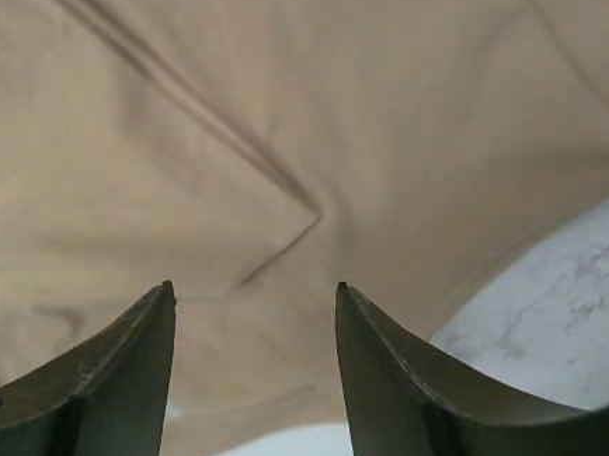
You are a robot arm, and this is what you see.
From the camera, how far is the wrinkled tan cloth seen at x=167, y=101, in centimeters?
20 centimeters.
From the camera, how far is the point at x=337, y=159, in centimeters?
21 centimeters.
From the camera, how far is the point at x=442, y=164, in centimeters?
21 centimeters.
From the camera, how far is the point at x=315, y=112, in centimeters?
20 centimeters.
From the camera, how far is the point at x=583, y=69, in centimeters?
20 centimeters.
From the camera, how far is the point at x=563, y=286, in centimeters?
23 centimeters.
